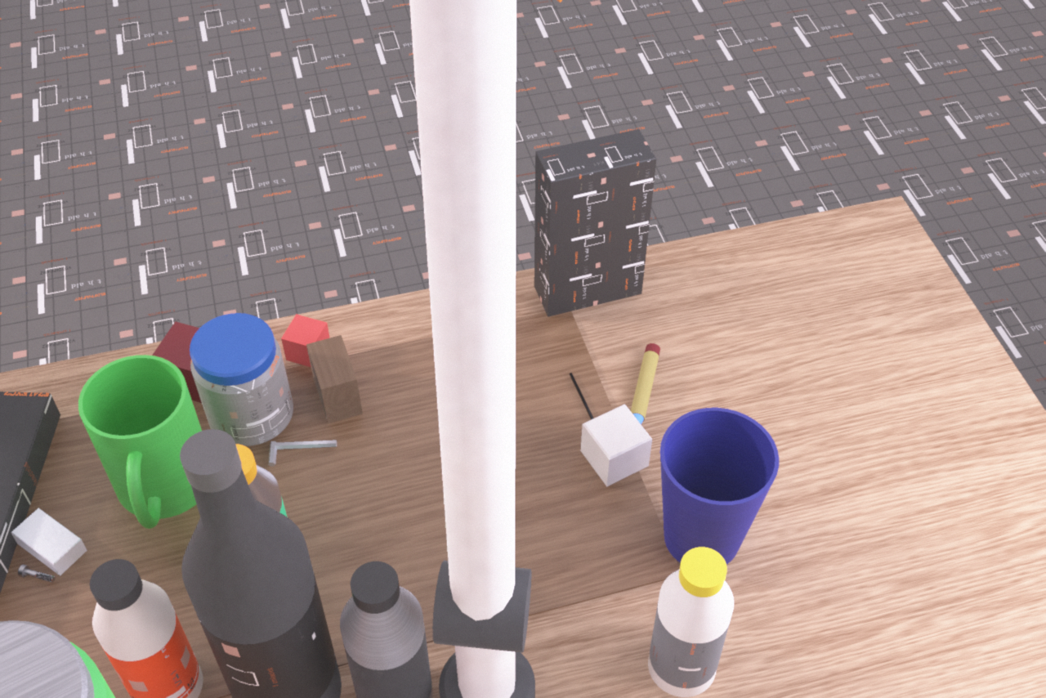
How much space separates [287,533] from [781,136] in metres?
1.95

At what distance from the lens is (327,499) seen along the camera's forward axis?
1.01m

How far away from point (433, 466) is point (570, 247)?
0.726ft

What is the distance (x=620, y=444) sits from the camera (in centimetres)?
99.1

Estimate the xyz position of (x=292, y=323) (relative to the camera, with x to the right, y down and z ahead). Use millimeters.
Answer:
(-202, -23, 1087)

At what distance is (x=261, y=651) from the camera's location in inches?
30.37

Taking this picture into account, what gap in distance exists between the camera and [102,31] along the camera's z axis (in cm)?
272.1

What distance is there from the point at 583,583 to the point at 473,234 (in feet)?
1.61

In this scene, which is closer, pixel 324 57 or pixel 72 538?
pixel 72 538

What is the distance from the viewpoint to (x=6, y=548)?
0.96 meters

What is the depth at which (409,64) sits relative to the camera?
264.8 centimetres

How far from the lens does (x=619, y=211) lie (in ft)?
3.46

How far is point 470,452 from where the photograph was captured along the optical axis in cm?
63.8

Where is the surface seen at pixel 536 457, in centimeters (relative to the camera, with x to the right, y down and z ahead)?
(1.1, 9.0, 103.3)

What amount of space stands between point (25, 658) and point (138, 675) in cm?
31.2

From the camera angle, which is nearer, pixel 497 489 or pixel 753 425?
pixel 497 489

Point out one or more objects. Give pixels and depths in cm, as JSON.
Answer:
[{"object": "bolt", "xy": [26, 571], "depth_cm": 95.6}, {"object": "cup", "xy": [716, 472], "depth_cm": 96.8}]

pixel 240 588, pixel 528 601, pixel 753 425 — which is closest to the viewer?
pixel 240 588
